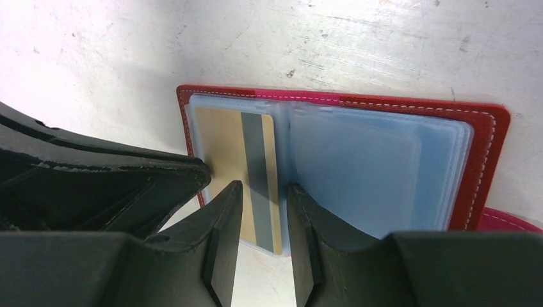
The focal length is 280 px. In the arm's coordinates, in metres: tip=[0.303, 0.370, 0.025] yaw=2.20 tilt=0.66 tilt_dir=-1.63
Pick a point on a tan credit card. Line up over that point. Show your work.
Tan credit card: pixel (236, 142)
Spot straight below the gripper: (267, 183)
Offset right in the picture ≈ -0.021 m
Offset up in the picture ≈ 0.019 m
Picture right, in the arm's axes = (cos(yaw), sin(yaw)) = (cos(2.20), sin(2.20)) = (-0.589, 0.808)
Picture up, in the arm's axes = (-sin(yaw), cos(yaw)) = (-0.808, -0.589)
Move = offset right × picture right + offset up × picture up = -0.021 × (-0.589, 0.808) + 0.019 × (-0.808, -0.589) = (-0.003, -0.028) m
Goal = tip + move = (0.303, 0.370) + (-0.003, -0.028) = (0.300, 0.342) m
Length of the move = √((-0.003)² + (-0.028)²) = 0.028 m
Lined up already (within 0.02 m)? 0.028 ≥ 0.02, so no
